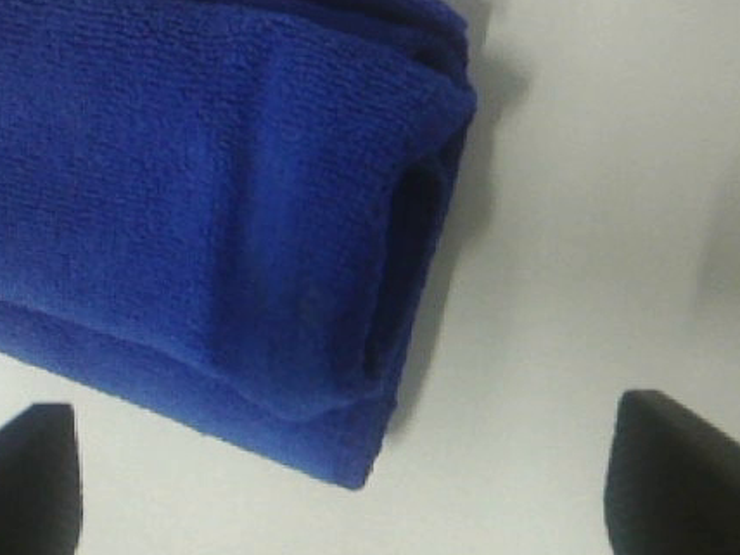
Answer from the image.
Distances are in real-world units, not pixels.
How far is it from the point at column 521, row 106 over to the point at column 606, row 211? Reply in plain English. The 3D distance between the point at column 521, row 106 and the point at column 606, row 211 comes to 24 millimetres.
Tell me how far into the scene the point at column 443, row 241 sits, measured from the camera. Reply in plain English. The point at column 443, row 241 is at a depth of 164 millimetres.
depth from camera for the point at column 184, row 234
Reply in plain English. The point at column 184, row 234 has a depth from the camera of 150 millimetres.
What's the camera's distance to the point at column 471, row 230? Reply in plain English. The point at column 471, row 230 sits 161 millimetres from the camera.
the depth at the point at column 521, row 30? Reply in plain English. The point at column 521, row 30 appears at a camera distance of 148 millimetres.
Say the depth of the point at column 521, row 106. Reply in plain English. Looking through the camera, the point at column 521, row 106 is about 152 millimetres away.
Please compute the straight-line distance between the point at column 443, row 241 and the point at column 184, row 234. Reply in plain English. The point at column 184, row 234 lies at a distance from the point at column 443, row 241 of about 48 millimetres.
